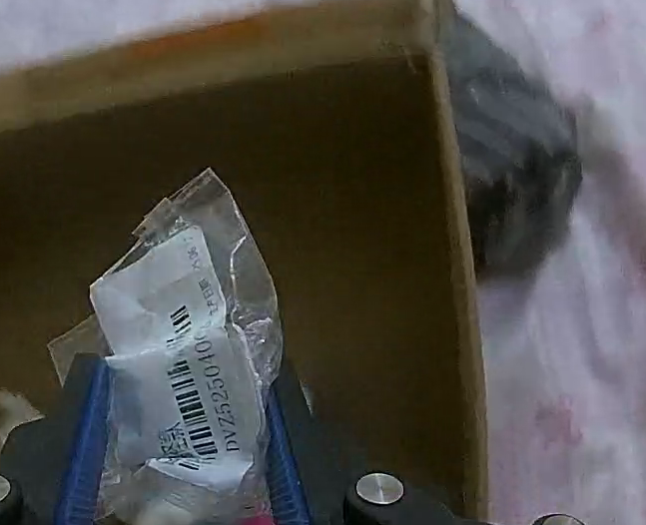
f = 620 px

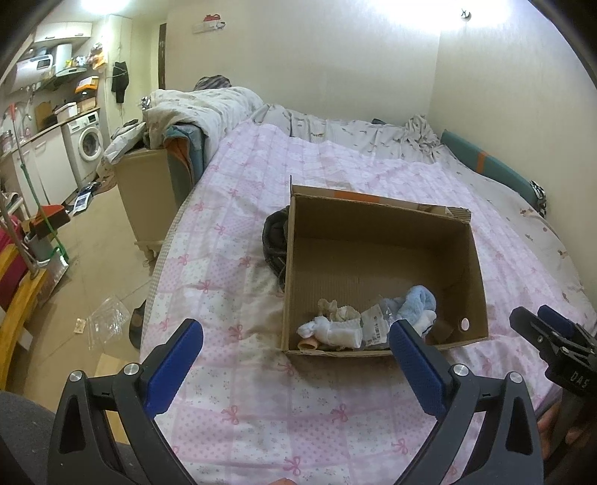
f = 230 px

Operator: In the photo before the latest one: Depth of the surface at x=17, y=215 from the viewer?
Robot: 32 centimetres
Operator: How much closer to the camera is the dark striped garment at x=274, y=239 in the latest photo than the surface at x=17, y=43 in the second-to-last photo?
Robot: 14 centimetres
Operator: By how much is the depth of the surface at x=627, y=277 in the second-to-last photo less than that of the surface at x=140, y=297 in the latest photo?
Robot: 57 centimetres
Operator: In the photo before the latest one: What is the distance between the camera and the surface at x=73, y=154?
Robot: 25 centimetres
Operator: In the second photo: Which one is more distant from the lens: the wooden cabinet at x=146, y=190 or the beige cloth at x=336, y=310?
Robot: the wooden cabinet
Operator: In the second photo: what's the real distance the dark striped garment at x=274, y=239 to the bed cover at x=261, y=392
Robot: 25 centimetres
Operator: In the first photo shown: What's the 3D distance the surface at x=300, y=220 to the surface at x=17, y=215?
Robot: 17 centimetres
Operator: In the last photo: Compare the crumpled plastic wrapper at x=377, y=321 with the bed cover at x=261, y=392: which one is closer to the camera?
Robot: the bed cover
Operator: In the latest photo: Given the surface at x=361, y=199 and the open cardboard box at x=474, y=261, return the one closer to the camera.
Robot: the open cardboard box at x=474, y=261
